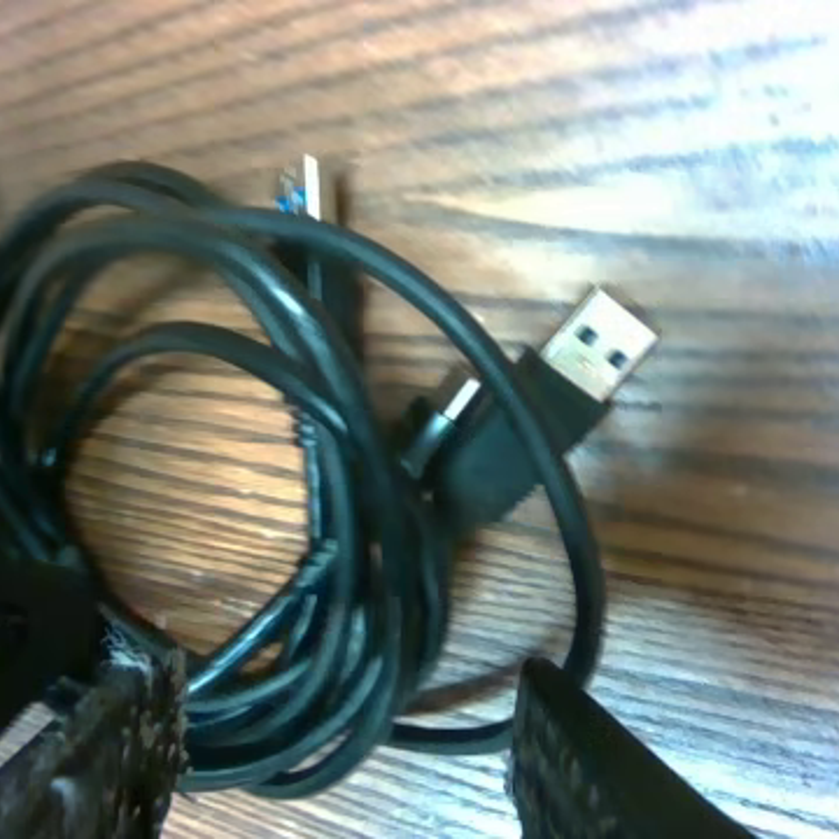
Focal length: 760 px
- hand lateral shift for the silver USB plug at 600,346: 3.7 centimetres to the right.
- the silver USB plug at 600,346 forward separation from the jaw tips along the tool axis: 3.8 centimetres.
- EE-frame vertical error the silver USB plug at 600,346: 3.3 centimetres up.
